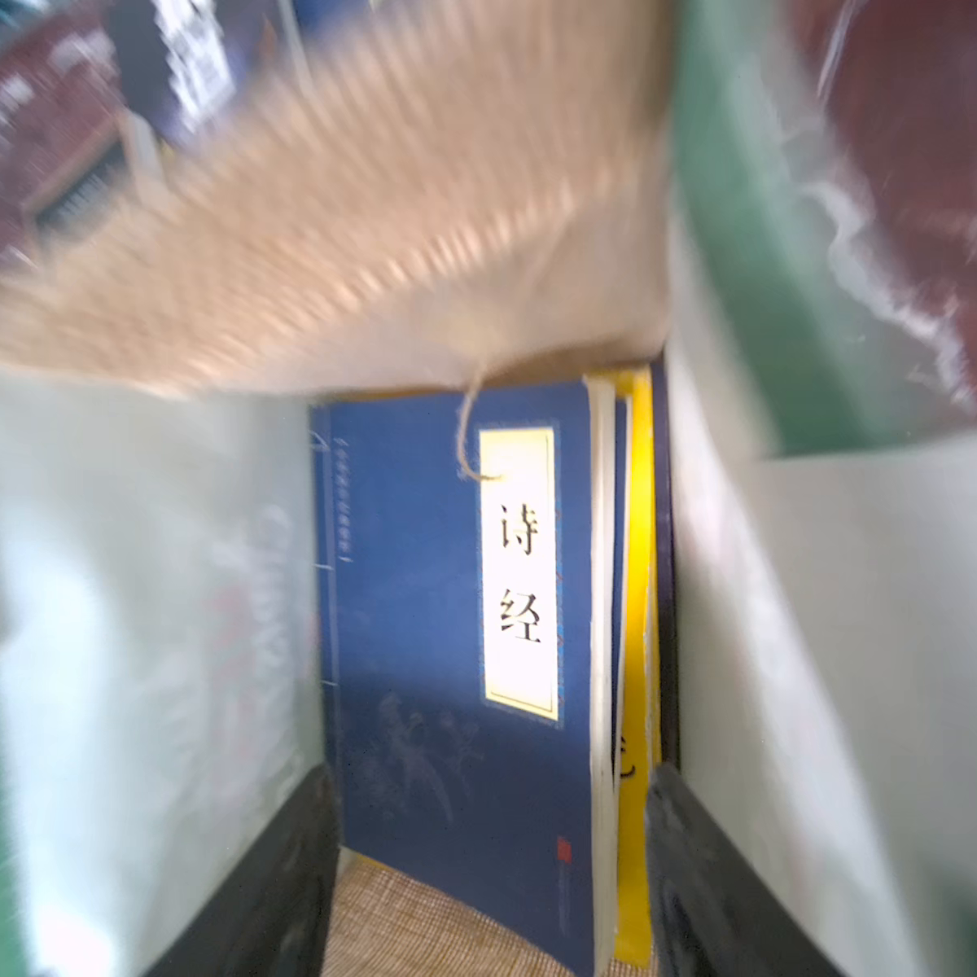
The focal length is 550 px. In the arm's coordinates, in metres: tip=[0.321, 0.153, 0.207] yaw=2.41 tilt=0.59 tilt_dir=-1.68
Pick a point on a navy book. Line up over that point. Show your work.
Navy book: at (470, 578)
Going straight down, the gripper lands at: (588, 648)
Error right in the picture ~ -0.045 m
Error up in the picture ~ 0.017 m
Picture right, in the arm's axes = (cos(yaw), sin(yaw)) = (cos(2.41), sin(2.41)) = (-0.744, 0.668)
Picture up, in the arm's axes = (-sin(yaw), cos(yaw)) = (-0.668, -0.744)
Move = error right * picture right + error up * picture up = -0.045 * (-0.744, 0.668) + 0.017 * (-0.668, -0.744) = (0.022, -0.043) m
New position = tip + move = (0.321, 0.153) + (0.022, -0.043) = (0.343, 0.110) m
Distance to move = sqrt(0.022**2 + (-0.043)**2) = 0.048 m
Lined up before moving (within 0.02 m)? 0.048 >= 0.02, so no
